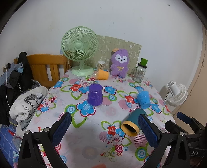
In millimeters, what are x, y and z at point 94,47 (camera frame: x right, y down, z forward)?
(-54, -245, 411)

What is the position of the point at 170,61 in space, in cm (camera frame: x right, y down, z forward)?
(70.8, -30.3, 59.4)

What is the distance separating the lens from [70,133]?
0.715 feet

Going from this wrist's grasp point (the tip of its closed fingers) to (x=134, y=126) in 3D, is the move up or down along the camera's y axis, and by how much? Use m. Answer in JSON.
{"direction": "down", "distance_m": 0.079}

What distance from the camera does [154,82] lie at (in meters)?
0.747

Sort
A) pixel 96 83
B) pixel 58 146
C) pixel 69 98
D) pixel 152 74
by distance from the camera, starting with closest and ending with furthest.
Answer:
pixel 58 146 < pixel 69 98 < pixel 96 83 < pixel 152 74

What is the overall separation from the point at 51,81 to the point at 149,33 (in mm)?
1055

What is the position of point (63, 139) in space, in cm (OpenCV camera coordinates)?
(-12.9, 16.0, 19.5)

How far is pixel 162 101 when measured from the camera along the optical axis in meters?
0.432

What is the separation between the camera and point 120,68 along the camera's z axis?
56.4 centimetres

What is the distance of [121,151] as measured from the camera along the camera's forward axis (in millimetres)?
193

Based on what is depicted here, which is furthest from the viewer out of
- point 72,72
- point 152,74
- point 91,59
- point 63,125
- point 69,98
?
point 152,74

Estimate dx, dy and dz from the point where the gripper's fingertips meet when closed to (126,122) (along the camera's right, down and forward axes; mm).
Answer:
(71, 70, 105)

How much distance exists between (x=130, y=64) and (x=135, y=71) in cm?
12.5

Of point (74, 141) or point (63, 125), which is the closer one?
point (63, 125)

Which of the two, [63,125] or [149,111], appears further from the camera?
[149,111]

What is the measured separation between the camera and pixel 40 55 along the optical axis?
52.9 centimetres

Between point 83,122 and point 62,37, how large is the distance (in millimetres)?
663

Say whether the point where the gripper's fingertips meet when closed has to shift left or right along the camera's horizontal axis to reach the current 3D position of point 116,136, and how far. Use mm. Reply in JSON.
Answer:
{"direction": "right", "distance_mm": 44}

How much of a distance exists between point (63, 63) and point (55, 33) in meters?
0.305

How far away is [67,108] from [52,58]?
542mm

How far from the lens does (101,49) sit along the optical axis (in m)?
0.581

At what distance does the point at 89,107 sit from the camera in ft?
1.066

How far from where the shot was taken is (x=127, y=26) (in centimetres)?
45.0

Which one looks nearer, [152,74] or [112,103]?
[112,103]

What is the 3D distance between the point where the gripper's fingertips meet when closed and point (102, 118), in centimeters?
17.9

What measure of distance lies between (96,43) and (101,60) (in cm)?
23.2
